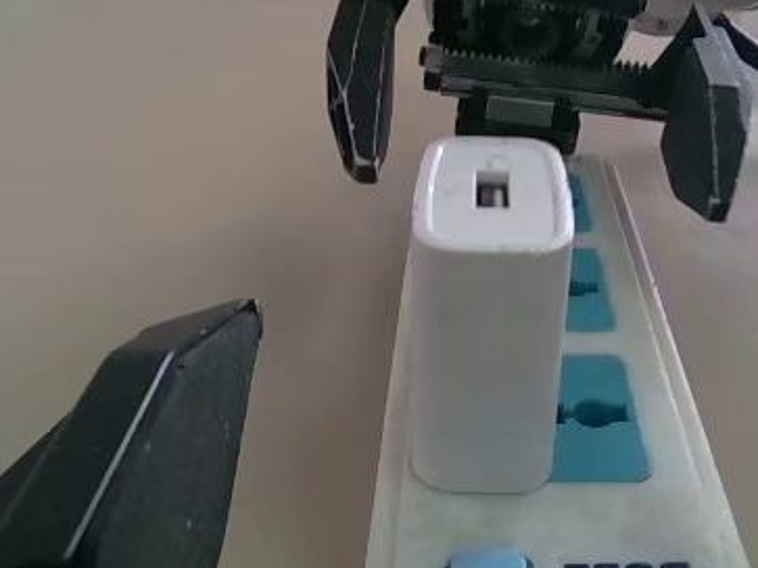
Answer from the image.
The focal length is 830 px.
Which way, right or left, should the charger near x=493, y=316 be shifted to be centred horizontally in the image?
left
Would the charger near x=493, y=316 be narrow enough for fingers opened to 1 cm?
no
